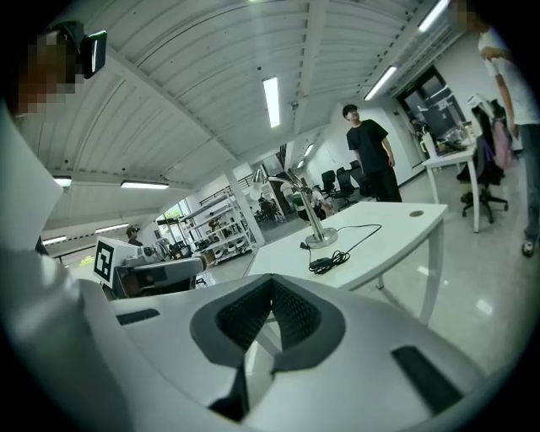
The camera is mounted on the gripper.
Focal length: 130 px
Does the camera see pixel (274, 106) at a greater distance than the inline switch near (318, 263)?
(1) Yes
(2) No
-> 1
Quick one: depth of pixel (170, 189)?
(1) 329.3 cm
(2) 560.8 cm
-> 1
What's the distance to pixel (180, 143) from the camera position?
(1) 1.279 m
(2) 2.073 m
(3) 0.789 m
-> 2
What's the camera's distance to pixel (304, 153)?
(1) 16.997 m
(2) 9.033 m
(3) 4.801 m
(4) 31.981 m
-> 3
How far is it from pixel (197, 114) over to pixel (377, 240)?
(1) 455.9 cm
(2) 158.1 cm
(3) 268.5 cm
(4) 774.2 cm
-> 3
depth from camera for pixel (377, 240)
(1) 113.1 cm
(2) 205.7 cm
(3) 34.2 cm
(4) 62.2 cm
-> 3
